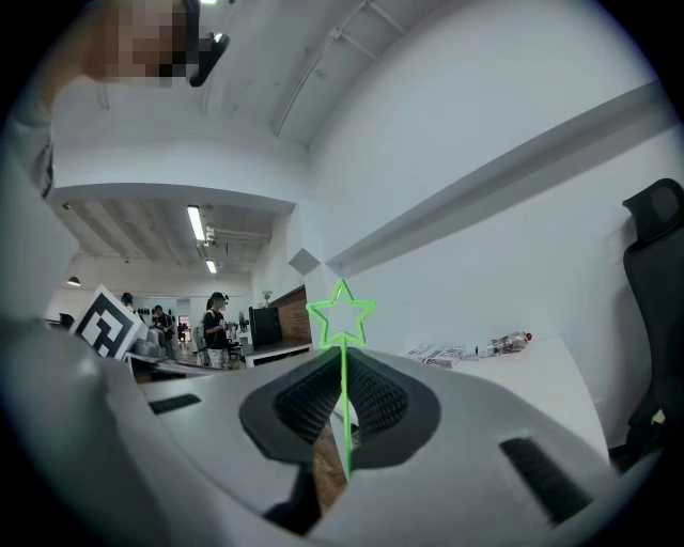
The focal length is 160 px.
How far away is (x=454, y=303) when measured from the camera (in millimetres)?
686

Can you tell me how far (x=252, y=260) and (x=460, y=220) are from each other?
5679mm

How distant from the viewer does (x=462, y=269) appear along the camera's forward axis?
663mm

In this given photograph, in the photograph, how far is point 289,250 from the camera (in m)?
1.57

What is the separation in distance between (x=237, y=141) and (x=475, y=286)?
90.85 inches

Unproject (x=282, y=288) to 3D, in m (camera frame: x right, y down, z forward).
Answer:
(-0.974, 0.323, 2.507)

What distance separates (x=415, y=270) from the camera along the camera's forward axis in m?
0.87

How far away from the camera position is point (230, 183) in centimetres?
113.3

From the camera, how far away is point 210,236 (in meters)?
2.70

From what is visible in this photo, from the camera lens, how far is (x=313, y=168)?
1630 mm

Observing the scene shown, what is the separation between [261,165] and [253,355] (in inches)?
76.26

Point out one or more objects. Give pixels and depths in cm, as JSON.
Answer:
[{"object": "thin green star stick", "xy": [342, 317], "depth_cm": 127.6}]

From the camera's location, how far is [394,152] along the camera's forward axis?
2.565ft

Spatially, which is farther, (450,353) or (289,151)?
(289,151)

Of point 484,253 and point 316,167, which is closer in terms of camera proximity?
point 484,253

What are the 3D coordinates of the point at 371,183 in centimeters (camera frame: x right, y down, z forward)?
(17.9, -53.9, 93.3)

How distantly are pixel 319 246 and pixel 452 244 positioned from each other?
1.02 meters

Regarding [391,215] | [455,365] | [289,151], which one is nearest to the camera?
[455,365]
